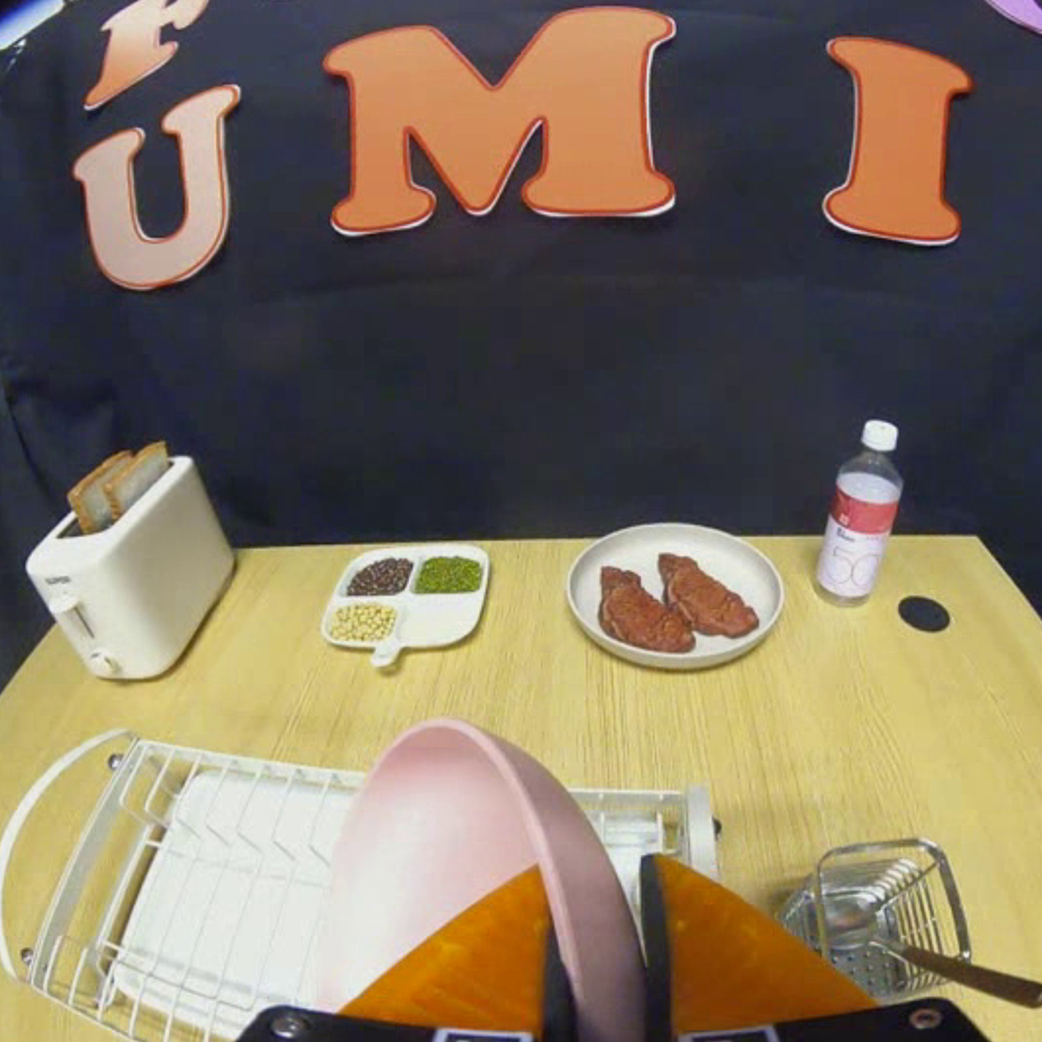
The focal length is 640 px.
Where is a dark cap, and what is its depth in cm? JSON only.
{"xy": [925, 614], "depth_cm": 56.1}
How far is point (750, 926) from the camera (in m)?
0.104
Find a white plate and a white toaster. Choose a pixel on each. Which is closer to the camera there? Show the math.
White plate: pixel (679, 649), depth ≈ 52.0 cm
White toaster: pixel (132, 584), depth ≈ 45.5 cm
Depths: 45.5 < 52.0
Closer: white toaster
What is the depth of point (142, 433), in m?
0.697
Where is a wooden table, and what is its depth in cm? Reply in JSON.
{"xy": [860, 753], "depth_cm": 43.6}
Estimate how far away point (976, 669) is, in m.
0.495
